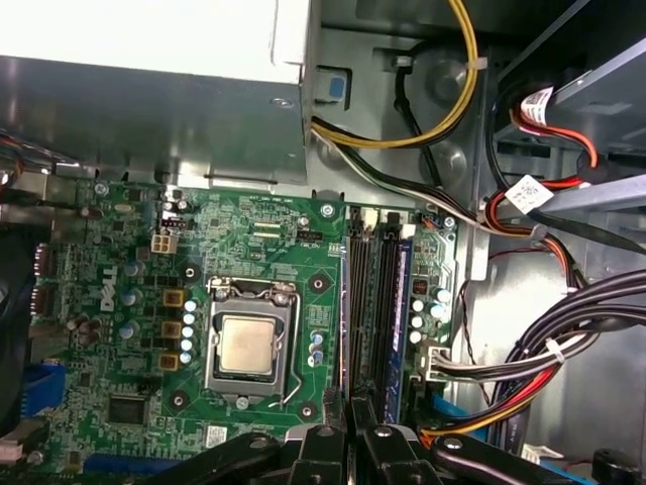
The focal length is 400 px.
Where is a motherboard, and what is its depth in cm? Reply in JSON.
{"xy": [207, 312], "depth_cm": 23.2}
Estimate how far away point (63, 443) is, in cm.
23.0
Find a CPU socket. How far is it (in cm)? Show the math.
Pixel: (254, 312)
Opposite edges: (247, 397), (255, 280)
Span in pixels = sqrt((255 - 247)^2 + (397 - 280)^2) = 117 px
Physical span: about 6.7 cm
Distance from the camera = focal length * physical span / span in pixels = 400 * 6.7 / 117 = 22.9 cm
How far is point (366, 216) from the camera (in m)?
0.220
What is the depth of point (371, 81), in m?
0.249
